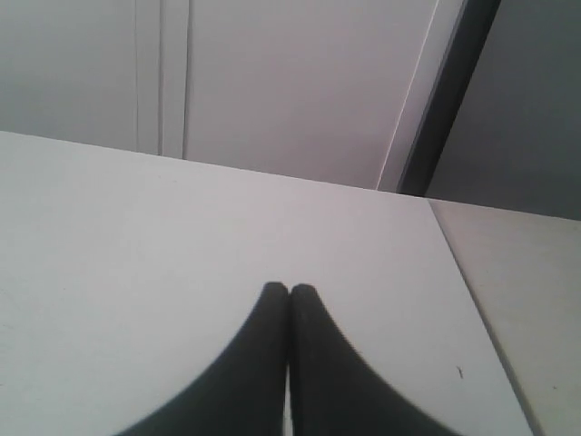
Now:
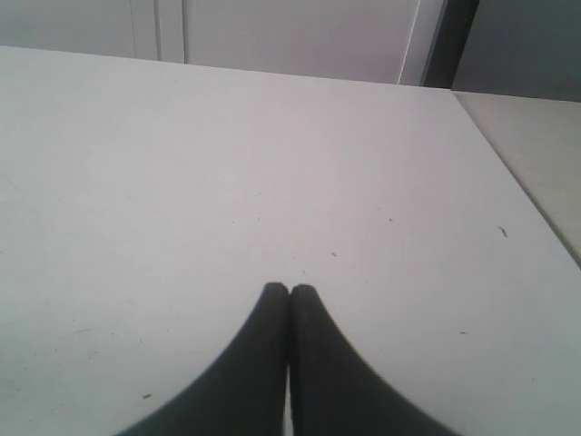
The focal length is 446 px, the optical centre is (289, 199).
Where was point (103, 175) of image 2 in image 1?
[99, 297]
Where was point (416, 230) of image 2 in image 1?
[381, 368]
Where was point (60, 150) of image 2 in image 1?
[60, 265]
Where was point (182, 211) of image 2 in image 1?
[168, 341]
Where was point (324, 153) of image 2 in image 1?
[304, 272]
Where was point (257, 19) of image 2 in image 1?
[254, 105]
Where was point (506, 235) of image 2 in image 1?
[462, 376]
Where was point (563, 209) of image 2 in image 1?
[518, 345]
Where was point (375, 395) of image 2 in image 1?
on the gripper
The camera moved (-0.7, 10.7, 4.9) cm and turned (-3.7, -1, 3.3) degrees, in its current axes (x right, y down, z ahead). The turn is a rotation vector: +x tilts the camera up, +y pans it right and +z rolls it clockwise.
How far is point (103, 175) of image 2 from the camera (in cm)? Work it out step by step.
Match in image 1: (99, 297)
Lens distortion: small
Corrected for the turn = (99, 297) rotated by (3.7, 1, -3.3) degrees = (115, 277)
Shift in y = 277 - 175 = 102 px
Pixels from centre = 277 - 199 = 78 px
Depth = (focal length * move down - pixels from centre * move ahead) / shift = (446 * 10.7 - 78 * 4.9) / 102 = (4772.2 - 382.2) / 102 = 4390 / 102 = 43.0 cm
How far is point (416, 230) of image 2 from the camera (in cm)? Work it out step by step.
Match in image 1: (381, 368)
Lens distortion: small
Corrected for the turn = (381, 368) rotated by (3.7, 1, -3.3) degrees = (396, 331)
Shift in y = 331 - 230 = 101 px
Pixels from centre = 331 - 199 = 132 px
Depth = (focal length * move down - pixels from centre * move ahead) / shift = (446 * 10.7 - 132 * 4.9) / 101 = (4772.2 - 646.8) / 101 = 4125.4 / 101 = 40.8 cm
